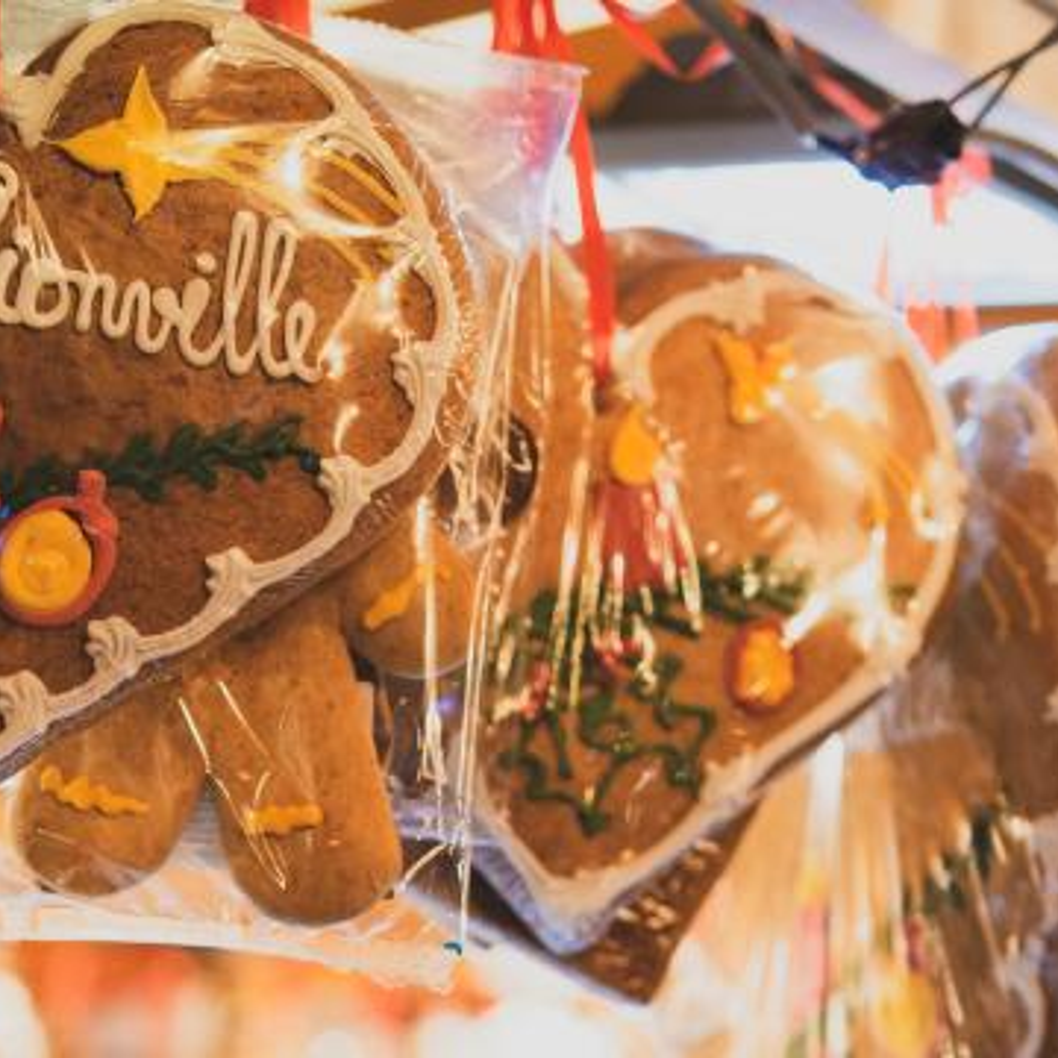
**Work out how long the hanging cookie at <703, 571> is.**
Probably 20.7 centimeters.

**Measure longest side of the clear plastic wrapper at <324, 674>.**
Probably 23.1 centimeters.

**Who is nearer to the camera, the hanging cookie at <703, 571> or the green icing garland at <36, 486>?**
I'd say the green icing garland.

